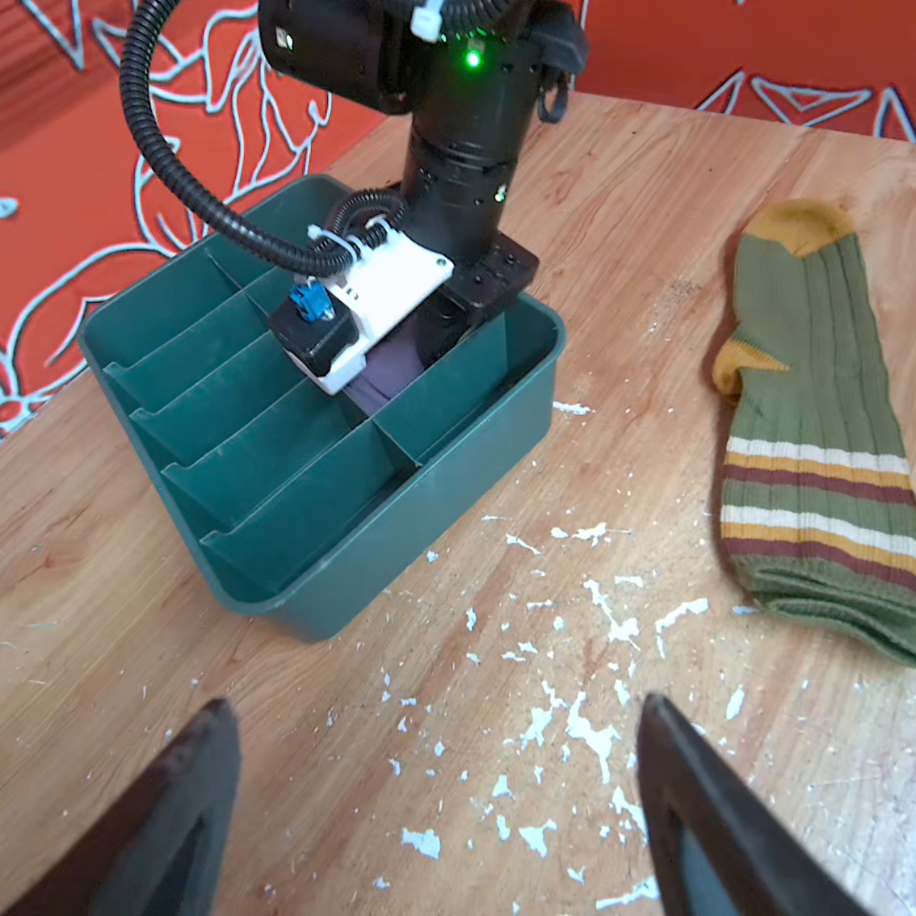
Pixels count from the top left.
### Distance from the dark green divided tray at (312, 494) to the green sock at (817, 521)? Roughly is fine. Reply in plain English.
The green sock at (817, 521) and the dark green divided tray at (312, 494) are 28 centimeters apart.

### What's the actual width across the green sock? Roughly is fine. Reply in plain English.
The green sock is roughly 10 centimeters across.

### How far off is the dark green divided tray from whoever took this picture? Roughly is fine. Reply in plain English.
In camera coordinates, the dark green divided tray has a depth of 32 centimeters.

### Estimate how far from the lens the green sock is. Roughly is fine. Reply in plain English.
The estimated depth of the green sock from the camera is 30 centimeters.

